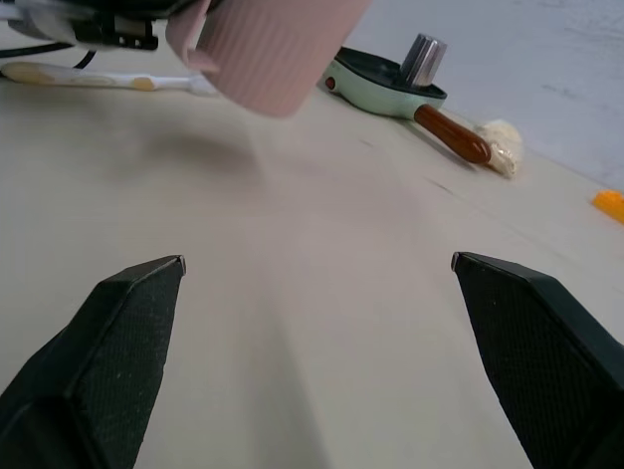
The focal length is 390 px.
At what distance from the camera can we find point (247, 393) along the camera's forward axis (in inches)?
5.72

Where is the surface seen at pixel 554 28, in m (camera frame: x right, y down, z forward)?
(0.400, -0.340, 0.647)

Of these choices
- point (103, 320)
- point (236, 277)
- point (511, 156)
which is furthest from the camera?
point (511, 156)

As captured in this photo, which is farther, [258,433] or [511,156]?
[511,156]

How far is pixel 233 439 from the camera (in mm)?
128

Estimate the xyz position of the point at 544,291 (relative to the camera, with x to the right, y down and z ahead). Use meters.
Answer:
(0.043, 0.010, 0.072)

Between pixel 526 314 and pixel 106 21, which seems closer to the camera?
pixel 526 314

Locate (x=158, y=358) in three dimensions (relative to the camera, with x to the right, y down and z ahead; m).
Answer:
(-0.032, 0.026, 0.082)

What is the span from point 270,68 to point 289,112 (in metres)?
0.034

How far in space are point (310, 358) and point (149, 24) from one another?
20.1 cm

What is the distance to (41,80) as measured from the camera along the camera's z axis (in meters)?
0.296

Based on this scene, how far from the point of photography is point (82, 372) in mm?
55

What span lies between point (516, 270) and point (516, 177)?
0.487 metres

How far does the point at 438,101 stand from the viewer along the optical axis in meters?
0.578

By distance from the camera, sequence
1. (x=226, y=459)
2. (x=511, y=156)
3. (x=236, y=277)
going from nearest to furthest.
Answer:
(x=226, y=459) < (x=236, y=277) < (x=511, y=156)

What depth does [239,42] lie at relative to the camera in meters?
0.216

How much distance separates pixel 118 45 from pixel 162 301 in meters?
0.198

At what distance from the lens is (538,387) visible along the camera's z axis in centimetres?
6.9

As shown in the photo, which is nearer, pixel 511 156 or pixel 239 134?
pixel 239 134

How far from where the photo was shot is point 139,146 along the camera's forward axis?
27.1 cm

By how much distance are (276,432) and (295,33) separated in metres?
0.196

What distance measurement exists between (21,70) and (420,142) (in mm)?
415

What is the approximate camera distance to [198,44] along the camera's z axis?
224 mm
